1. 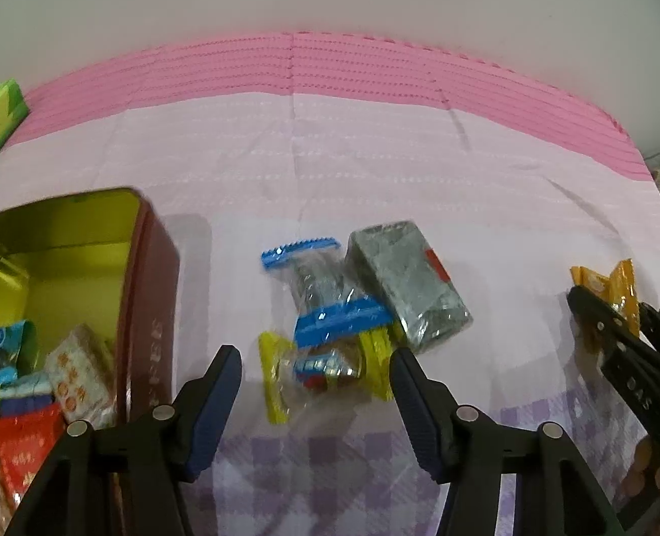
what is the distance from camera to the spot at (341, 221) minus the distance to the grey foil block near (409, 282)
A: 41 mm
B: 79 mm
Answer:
A
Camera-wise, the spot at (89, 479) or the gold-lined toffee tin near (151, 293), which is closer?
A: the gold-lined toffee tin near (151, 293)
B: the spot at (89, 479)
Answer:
B
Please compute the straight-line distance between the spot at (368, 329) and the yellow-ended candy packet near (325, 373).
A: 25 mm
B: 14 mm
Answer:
A
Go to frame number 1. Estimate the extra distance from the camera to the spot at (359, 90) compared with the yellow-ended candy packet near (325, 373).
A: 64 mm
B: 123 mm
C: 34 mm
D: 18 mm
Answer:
B
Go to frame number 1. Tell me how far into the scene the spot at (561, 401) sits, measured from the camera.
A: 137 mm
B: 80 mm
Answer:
A
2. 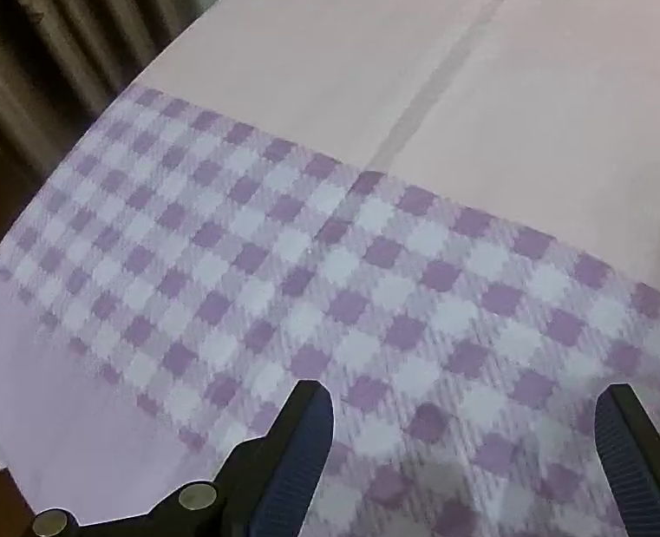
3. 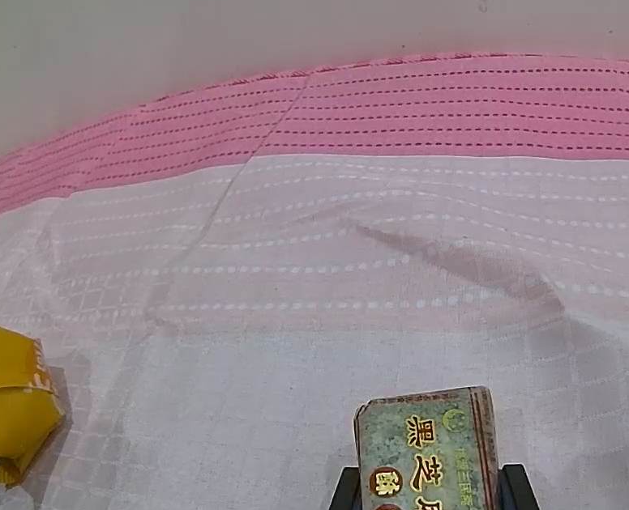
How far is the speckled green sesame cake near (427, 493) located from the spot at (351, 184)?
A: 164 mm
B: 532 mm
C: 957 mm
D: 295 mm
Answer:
A
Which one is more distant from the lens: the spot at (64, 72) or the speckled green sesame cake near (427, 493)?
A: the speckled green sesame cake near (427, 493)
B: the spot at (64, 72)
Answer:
B
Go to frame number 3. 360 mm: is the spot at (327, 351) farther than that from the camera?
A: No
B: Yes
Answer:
A
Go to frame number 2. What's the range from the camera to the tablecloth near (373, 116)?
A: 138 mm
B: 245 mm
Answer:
B
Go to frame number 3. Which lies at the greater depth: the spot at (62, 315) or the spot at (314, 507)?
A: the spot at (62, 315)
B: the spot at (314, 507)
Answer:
A
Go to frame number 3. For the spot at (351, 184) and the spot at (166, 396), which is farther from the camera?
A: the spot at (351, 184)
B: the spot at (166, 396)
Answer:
A
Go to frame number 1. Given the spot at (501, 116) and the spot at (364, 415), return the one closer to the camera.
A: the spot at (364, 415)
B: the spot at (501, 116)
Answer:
A
